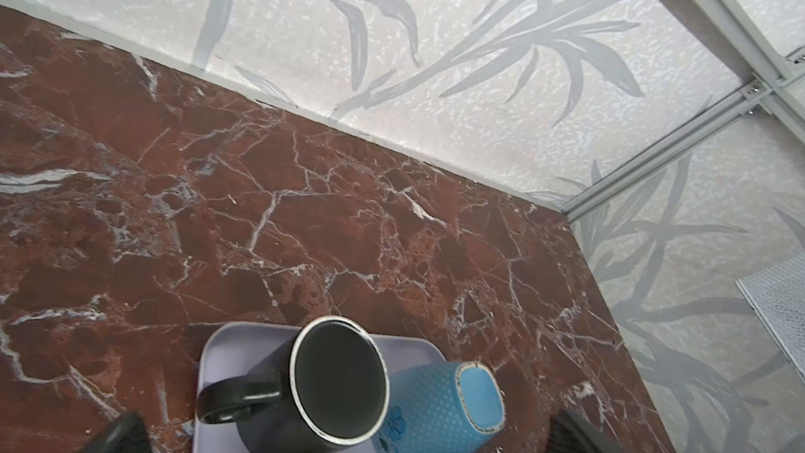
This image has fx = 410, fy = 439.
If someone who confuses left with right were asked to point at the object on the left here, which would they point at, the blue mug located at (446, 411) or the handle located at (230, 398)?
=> The blue mug.
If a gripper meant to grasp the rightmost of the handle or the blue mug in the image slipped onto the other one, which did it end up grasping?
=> The handle.
